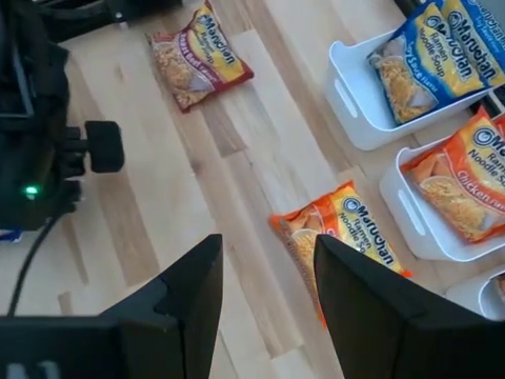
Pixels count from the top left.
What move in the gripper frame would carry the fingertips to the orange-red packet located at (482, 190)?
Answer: 27.2 centimeters right, then 8.0 centimeters down, then 27.3 centimeters forward
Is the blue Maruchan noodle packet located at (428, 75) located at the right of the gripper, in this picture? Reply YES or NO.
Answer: YES
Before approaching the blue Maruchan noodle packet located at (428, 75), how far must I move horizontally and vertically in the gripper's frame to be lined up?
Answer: 22.9 centimeters right, then 4.5 centimeters up
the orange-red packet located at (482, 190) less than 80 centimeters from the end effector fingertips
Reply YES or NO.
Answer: YES
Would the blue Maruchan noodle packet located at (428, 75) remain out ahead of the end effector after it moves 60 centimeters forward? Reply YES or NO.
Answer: NO
